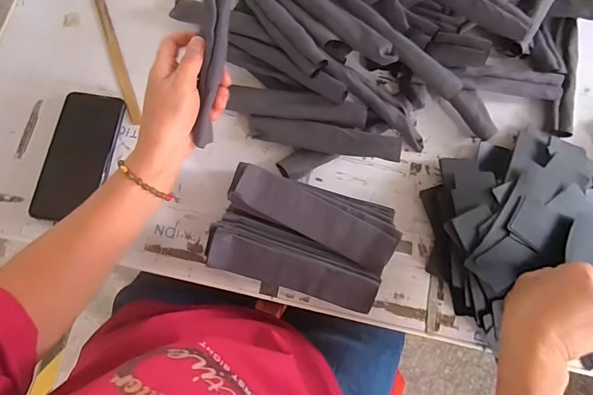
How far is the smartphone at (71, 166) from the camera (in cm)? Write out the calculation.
Opposite edges: (99, 95), (56, 223)
Actual span across the line of sight ≈ 16.7 cm
Span in the image = √((99 − 56)² + (223 − 95)²) = 135 px
Focal length ≈ 410 px
Depth = focal length × actual span / span in the image = 410 × 16.7 / 135 = 50.7 cm
